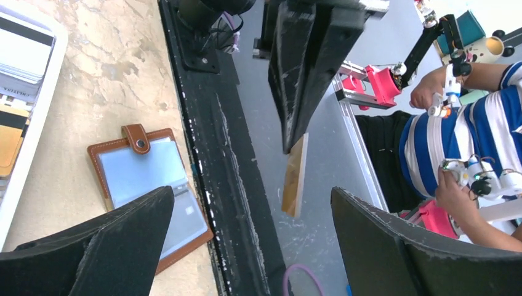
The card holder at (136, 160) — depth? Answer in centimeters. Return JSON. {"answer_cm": 30.6}
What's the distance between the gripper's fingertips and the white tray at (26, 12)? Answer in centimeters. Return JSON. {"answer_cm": 29.5}
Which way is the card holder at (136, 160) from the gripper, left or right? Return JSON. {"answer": "left"}
